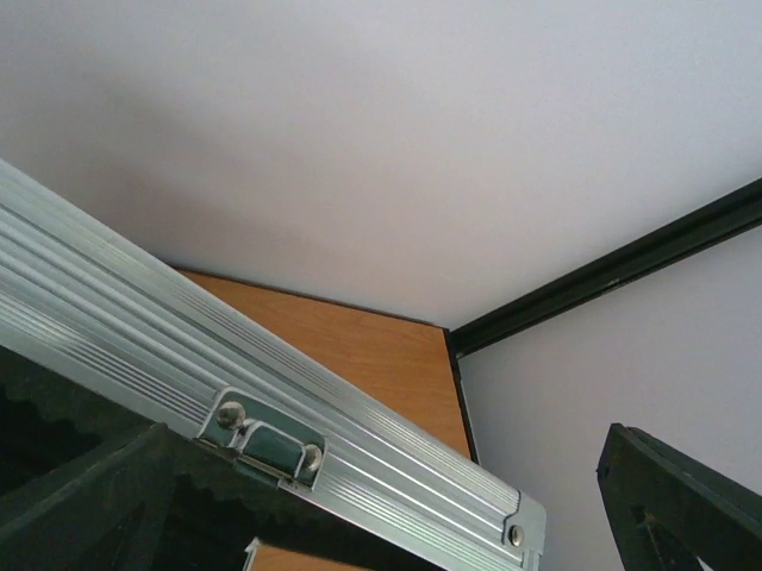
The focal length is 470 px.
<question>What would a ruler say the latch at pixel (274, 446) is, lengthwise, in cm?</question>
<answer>About 2.8 cm.</answer>
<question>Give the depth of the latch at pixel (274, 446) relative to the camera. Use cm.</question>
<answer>About 10.3 cm.</answer>
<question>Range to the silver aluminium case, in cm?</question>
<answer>About 9.6 cm.</answer>
